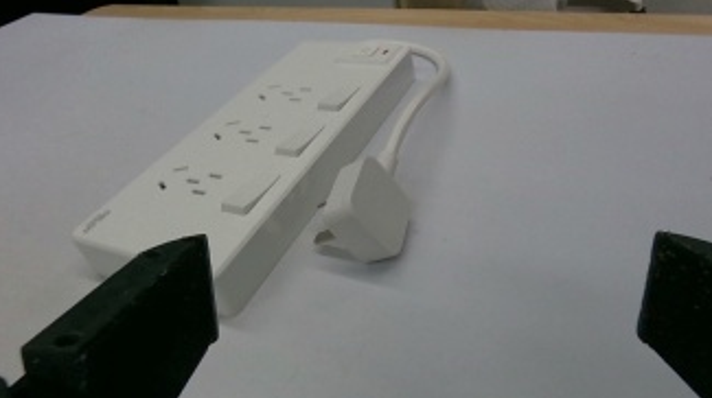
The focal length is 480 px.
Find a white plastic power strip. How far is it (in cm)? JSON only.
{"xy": [235, 189], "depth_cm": 22.0}
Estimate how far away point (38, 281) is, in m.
0.23
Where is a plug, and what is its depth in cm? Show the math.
Position in the image: (366, 206)
Endpoints: (355, 257), (378, 163)
Span in the image = √((378 − 355)² + (257 − 163)²) = 97 px
True span ≈ 4.2 cm
Depth = focal length × true span ÷ span in the image = 480 × 4.2 ÷ 97 = 20.8 cm
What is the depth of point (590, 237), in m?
0.20
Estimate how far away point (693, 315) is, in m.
0.08
